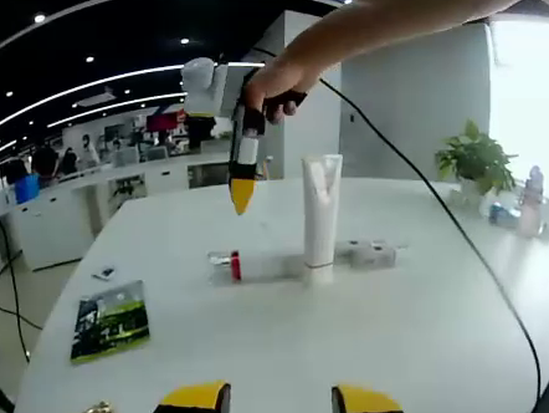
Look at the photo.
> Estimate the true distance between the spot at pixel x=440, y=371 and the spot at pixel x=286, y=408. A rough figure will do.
~0.17 m
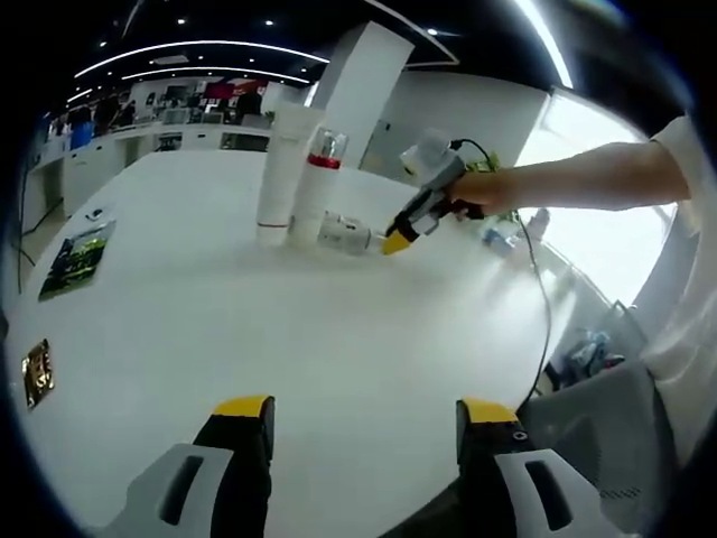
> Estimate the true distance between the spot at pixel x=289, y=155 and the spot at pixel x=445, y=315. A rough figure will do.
~0.29 m
